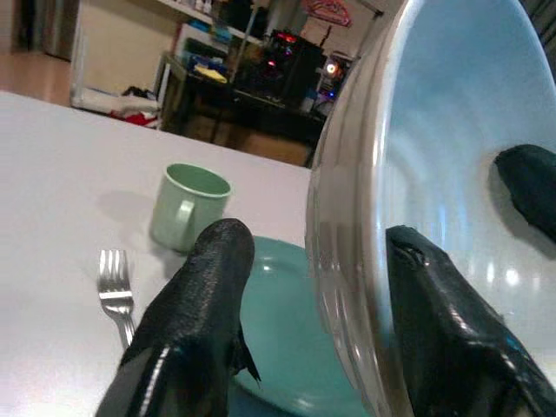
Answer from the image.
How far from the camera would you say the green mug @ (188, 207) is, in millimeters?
366 mm
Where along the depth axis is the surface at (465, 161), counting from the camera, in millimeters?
166 mm
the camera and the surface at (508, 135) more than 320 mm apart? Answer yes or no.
no
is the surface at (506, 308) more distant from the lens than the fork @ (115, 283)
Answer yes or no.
no
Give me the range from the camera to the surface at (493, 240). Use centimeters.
16 cm
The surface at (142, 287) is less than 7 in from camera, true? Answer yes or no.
no
